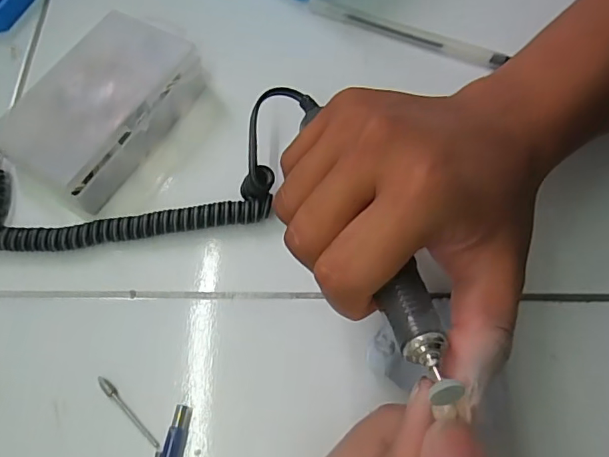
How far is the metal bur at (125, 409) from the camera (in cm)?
24.4
